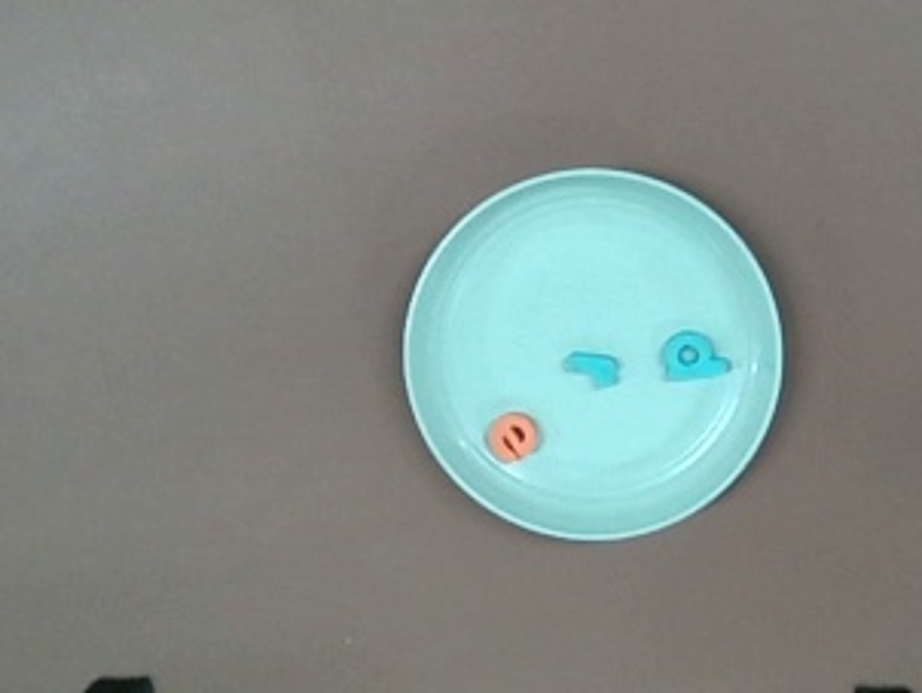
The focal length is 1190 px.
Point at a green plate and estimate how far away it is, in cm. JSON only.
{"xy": [590, 306], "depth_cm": 63.8}
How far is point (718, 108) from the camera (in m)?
0.623
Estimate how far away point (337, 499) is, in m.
0.662
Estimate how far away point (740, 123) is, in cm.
62.4
